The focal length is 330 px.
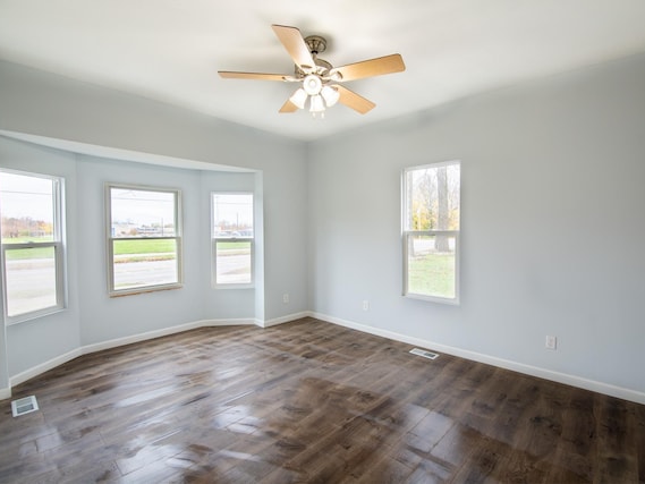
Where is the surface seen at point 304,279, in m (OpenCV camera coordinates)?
(-0.28, 0.59, 5.24)

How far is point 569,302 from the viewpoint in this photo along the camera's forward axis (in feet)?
9.22

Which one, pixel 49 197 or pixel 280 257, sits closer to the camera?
pixel 49 197

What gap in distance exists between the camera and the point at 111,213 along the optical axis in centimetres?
406

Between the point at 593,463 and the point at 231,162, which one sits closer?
the point at 593,463

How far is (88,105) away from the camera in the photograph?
3.21 metres

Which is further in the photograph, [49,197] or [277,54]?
[49,197]

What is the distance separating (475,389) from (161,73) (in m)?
3.92

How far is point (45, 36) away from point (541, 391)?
475 centimetres

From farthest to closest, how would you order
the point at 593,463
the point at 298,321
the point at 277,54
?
the point at 298,321 > the point at 277,54 > the point at 593,463

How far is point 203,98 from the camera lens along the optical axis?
3484 mm

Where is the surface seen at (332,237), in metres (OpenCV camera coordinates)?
(0.16, -0.07, 4.86)

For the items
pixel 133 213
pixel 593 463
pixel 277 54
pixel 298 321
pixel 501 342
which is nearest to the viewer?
pixel 593 463

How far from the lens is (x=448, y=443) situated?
214 cm

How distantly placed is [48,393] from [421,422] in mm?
3128

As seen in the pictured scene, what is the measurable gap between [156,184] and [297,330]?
2701mm

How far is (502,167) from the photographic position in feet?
10.4

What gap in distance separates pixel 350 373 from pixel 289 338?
126 cm

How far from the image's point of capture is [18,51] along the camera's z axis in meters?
2.64

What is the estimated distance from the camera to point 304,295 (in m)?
5.25

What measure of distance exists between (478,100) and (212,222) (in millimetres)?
3733

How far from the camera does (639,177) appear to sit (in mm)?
2476

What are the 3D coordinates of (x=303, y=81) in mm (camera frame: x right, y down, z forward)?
(-136, -1184, 2426)
